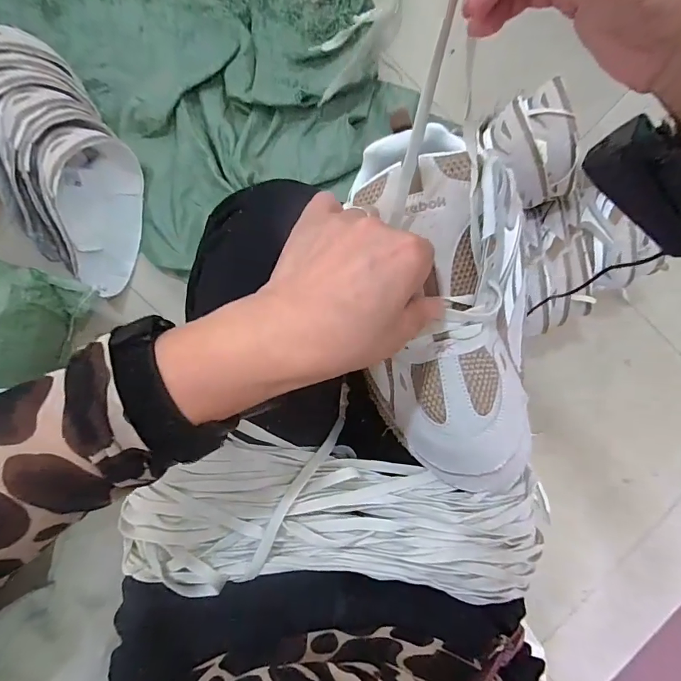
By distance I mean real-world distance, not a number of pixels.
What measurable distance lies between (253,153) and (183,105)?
13.7 cm

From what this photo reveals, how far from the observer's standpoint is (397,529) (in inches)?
11.72

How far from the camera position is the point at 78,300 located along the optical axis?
23.00 inches

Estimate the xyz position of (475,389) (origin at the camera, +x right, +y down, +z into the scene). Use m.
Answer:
(0.089, 0.032, 0.274)

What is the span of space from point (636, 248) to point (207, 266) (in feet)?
2.072

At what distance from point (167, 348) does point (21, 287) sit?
483 millimetres

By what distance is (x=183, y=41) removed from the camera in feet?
2.297

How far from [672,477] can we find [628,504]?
4.02 inches

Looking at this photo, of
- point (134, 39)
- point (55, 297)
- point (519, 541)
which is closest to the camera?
point (519, 541)

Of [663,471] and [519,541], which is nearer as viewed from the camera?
[519,541]

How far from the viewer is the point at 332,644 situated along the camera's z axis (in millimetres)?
245

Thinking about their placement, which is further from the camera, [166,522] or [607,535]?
[607,535]

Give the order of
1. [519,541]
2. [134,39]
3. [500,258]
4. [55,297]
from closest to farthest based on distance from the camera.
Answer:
1. [500,258]
2. [519,541]
3. [55,297]
4. [134,39]

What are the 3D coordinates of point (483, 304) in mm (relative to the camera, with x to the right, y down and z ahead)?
(95, -23, 277)

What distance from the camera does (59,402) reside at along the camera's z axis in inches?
6.72

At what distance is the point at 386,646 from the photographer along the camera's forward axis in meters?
0.242

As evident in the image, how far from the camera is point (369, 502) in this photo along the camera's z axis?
0.968 feet

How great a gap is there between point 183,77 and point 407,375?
0.691 metres

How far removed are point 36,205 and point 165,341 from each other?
1.962 feet

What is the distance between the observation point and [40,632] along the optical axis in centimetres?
47.8

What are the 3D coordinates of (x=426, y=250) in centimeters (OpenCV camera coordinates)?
(4.4, -4.5, 21.1)

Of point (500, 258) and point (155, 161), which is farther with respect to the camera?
point (155, 161)

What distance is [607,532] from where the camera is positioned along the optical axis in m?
0.753
